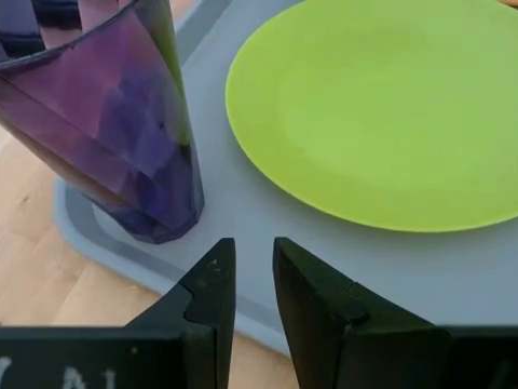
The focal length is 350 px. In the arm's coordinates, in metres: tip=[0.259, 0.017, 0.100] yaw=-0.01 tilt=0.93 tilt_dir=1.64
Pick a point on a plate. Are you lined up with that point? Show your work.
Plate: at (396, 96)
Where the gripper would land, going straight down: (261, 328)
Gap right in the image ≈ 0.114 m
Gap up in the image ≈ 0.167 m
Image right, in the arm's axes = (cos(yaw), sin(yaw)) = (cos(-0.01), sin(-0.01)) = (1.000, -0.010)
Image up, in the arm's axes = (-sin(yaw), cos(yaw)) = (0.010, 1.000)
Move = gap right × image right + gap up × image up = 0.114 × (1.000, -0.010) + 0.167 × (0.010, 1.000) = (0.116, 0.166) m
Goal = tip + move = (0.259, 0.017) + (0.116, 0.166) = (0.375, 0.183) m
Length of the move = √(0.116² + 0.166²) = 0.203 m
Lined up (within 0.02 m)? 0.203 ≥ 0.02, so no
